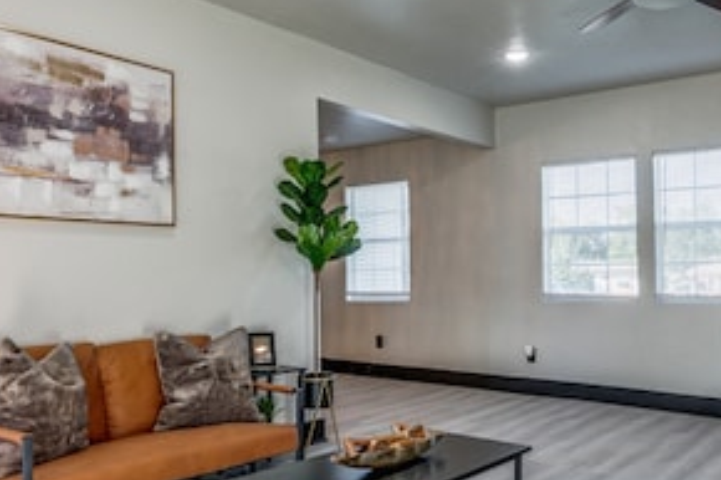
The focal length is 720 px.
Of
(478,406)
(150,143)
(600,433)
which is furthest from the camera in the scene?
(478,406)

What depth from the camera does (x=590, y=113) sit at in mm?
6351

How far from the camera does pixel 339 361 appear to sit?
8440 millimetres

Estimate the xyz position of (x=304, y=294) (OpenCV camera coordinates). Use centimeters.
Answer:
(-36, 38, 503)

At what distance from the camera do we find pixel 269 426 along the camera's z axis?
3701 mm

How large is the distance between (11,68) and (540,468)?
138 inches

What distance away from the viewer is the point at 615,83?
602 cm

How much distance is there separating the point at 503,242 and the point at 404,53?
237 cm

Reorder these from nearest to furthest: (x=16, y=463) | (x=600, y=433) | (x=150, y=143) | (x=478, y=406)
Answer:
1. (x=16, y=463)
2. (x=150, y=143)
3. (x=600, y=433)
4. (x=478, y=406)

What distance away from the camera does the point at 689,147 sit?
5.76 meters

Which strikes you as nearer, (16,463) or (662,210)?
(16,463)

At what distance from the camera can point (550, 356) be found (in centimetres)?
655

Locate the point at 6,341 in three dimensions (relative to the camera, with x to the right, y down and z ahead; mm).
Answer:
(-1478, 437, 3213)

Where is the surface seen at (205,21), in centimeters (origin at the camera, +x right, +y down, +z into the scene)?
(-90, -130, 447)

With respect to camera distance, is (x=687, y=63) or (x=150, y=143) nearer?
(x=150, y=143)

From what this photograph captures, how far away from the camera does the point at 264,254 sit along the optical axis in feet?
15.6

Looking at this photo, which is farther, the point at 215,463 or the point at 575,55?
the point at 575,55

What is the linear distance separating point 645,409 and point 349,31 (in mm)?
3879

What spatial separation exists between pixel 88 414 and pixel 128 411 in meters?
0.21

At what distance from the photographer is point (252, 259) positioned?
4.68 m

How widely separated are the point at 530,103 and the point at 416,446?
187 inches

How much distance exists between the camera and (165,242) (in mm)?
4228

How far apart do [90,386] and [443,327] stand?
4421 mm
